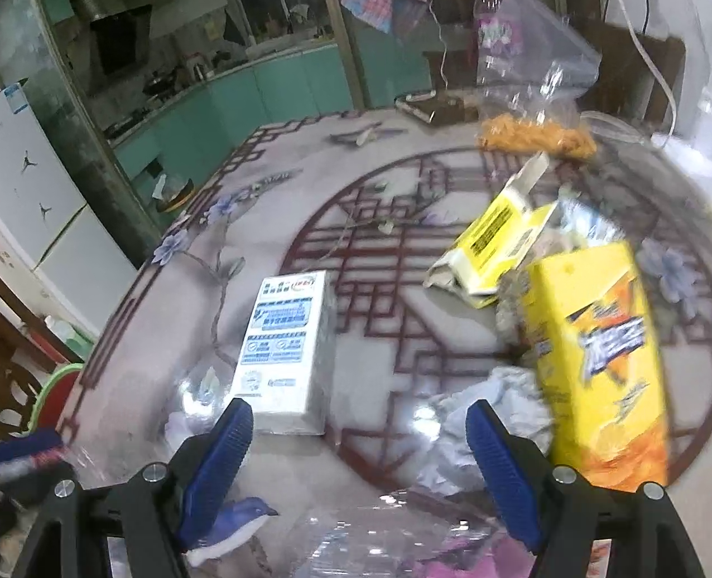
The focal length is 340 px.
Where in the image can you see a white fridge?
(7, 176)

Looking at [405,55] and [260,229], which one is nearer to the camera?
[260,229]

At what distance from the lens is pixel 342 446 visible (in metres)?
0.20

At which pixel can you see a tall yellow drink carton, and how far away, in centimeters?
[599,365], 12.3 centimeters

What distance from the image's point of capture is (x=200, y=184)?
2289mm

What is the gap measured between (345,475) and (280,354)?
0.280 ft

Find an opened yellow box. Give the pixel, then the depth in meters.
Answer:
(492, 243), 0.246 meters

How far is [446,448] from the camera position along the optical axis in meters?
0.15

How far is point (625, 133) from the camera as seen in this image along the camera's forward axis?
40.9cm

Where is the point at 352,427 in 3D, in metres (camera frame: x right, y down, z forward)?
(-0.002, 0.087, 0.204)

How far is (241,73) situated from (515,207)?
270.5cm

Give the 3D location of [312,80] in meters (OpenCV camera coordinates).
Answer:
(-0.321, -1.562, 2.207)

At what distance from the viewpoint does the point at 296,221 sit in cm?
37.7

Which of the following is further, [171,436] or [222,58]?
[222,58]

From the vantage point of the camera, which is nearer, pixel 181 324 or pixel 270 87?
pixel 181 324

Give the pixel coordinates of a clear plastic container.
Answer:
(359,572)

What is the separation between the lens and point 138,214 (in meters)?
1.58

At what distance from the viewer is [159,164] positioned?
1860 mm

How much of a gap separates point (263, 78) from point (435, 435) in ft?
9.05

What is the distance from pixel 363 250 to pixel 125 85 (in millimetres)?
2885

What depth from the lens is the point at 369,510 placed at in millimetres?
166
